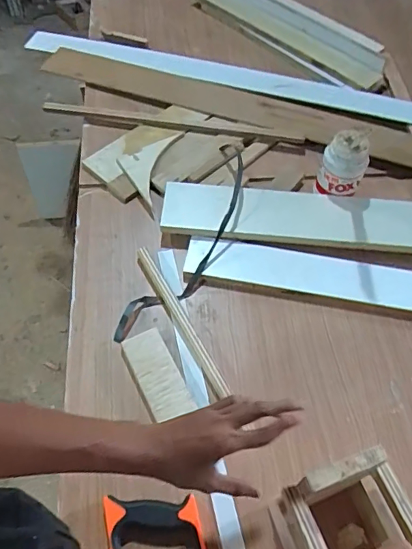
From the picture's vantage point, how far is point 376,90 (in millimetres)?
1072

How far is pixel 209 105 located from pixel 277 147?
0.20m

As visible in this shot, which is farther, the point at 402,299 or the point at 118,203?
the point at 118,203

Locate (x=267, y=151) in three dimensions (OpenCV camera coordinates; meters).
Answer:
(0.126, -0.254, 0.978)

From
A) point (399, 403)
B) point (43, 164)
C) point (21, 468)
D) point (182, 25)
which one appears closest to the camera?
point (21, 468)

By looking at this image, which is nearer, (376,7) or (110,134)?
(110,134)

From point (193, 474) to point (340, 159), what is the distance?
581 mm

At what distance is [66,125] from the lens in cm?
194.6

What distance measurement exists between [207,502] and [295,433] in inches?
5.84

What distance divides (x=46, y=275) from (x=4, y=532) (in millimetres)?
1272

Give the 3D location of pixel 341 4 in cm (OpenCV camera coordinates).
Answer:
(39.3, -78.3, 137.1)

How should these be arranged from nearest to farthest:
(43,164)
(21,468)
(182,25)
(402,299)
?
(21,468)
(402,299)
(182,25)
(43,164)

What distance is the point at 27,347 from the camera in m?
1.50

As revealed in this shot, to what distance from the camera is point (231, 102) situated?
105.6 centimetres

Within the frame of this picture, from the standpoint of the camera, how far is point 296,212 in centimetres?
84.8

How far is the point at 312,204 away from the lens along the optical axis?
85.9 cm

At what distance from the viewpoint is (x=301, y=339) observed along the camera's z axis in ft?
2.42

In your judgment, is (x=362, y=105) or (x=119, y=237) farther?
(x=362, y=105)

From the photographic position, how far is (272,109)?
1025mm

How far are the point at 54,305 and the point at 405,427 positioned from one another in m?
1.21

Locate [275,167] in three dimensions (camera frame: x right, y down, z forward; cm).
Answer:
(14.0, -21.4, 94.8)

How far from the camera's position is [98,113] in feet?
3.30

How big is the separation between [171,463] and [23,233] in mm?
1453
